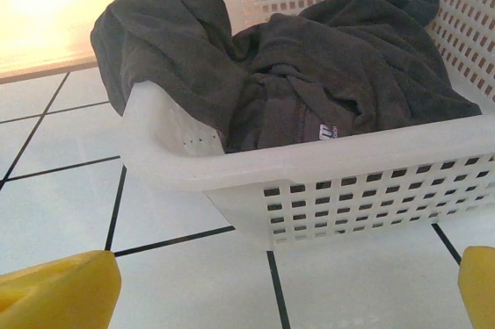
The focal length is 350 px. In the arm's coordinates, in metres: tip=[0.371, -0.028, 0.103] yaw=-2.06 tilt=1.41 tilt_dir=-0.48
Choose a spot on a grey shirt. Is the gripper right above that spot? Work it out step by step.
Grey shirt: at (290, 75)
Going straight down, the gripper lands: below the picture
Error right in the picture ≈ 0.003 m
Error up in the picture ≈ 0.159 m
Picture right, in the arm's axes = (cos(yaw), sin(yaw)) = (cos(-2.06), sin(-2.06)) = (-0.470, -0.883)
Picture up, in the arm's axes = (-sin(yaw), cos(yaw)) = (0.883, -0.470)
Move = error right × picture right + error up × picture up = 0.003 × (-0.470, -0.883) + 0.159 × (0.883, -0.470) = (0.139, -0.077) m
New position = tip + move = (0.371, -0.028) + (0.139, -0.077) = (0.510, -0.105) m
Distance to move = √(0.139² + (-0.077)²) = 0.159 m
Lined up (within 0.02 m)? 0.159 ≥ 0.02, so no
